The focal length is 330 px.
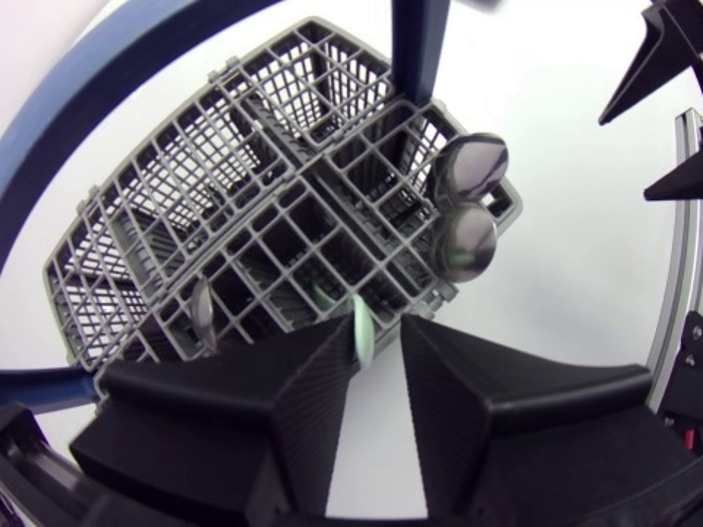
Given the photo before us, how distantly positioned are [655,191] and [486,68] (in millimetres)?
205

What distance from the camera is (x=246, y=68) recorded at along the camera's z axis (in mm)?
140

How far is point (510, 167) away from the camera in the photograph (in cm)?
25.1

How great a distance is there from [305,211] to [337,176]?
0.020 m

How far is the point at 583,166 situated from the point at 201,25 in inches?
12.87

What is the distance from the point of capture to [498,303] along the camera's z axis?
24.0 cm

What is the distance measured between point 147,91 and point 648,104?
1.970ft

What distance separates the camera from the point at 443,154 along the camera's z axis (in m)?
0.115

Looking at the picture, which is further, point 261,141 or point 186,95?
point 186,95

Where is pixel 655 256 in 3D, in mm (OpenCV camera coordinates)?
(313, 1, 237)

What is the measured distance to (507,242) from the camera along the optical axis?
24.5 centimetres

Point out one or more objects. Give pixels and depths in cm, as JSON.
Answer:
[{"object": "pale stem", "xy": [361, 330], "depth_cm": 10.4}]

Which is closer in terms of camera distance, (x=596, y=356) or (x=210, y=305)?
(x=210, y=305)

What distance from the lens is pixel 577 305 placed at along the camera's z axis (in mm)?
237

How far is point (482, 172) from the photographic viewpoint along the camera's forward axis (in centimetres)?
10.8

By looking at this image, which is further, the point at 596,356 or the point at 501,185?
the point at 596,356

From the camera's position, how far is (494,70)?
0.861 ft

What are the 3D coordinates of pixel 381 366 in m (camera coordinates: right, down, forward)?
(0.021, 0.077, 0.238)
